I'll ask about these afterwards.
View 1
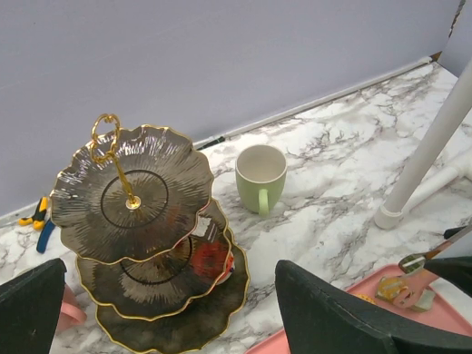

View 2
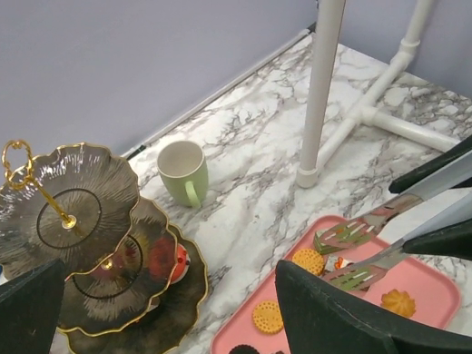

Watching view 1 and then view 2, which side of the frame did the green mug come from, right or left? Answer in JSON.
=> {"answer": "right"}
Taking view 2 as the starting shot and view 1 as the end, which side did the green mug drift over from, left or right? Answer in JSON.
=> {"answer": "left"}
